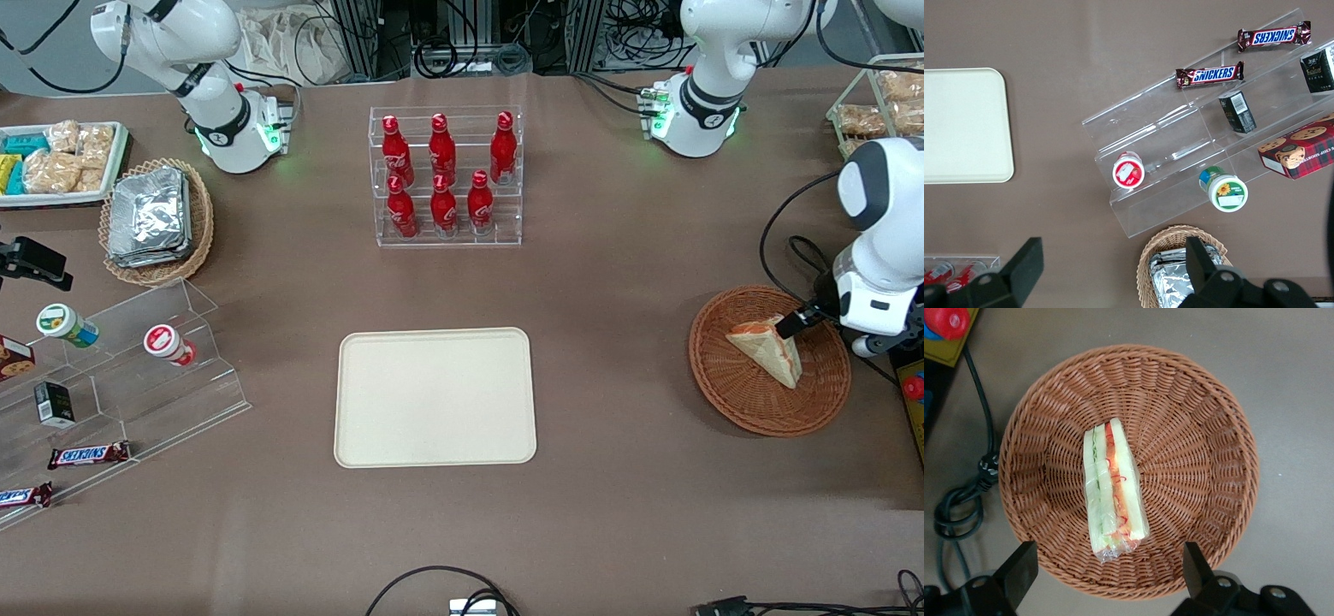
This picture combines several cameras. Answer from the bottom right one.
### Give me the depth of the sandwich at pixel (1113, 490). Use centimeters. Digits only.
23.7

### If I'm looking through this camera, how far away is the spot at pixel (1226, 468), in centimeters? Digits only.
29.5

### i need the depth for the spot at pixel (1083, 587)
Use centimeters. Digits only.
29.9

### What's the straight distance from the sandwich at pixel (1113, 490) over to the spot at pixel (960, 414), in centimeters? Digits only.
25.0

